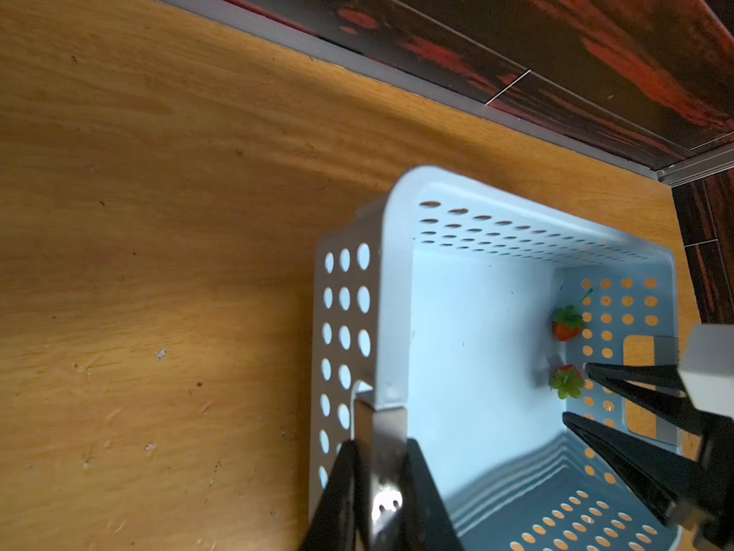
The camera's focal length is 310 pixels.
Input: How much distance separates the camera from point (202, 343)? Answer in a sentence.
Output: The camera is 17.3 cm from point (202, 343).
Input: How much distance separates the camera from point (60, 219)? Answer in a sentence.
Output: The camera is 15.3 cm from point (60, 219).
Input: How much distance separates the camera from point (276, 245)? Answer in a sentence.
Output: The camera is 20.4 cm from point (276, 245).
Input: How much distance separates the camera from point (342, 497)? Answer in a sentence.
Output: The camera is 7.1 cm from point (342, 497).
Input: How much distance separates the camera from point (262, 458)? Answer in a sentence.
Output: The camera is 17.8 cm from point (262, 458).
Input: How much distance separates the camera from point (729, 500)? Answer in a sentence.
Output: The camera is 16.7 cm from point (729, 500).
